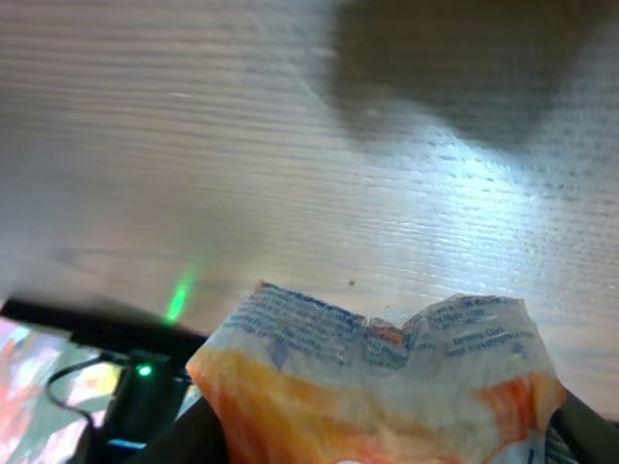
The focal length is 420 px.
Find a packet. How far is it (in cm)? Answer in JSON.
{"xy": [335, 388], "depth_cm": 7.1}
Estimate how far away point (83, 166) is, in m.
0.147
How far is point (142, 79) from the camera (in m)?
0.101
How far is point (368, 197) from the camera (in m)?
0.125
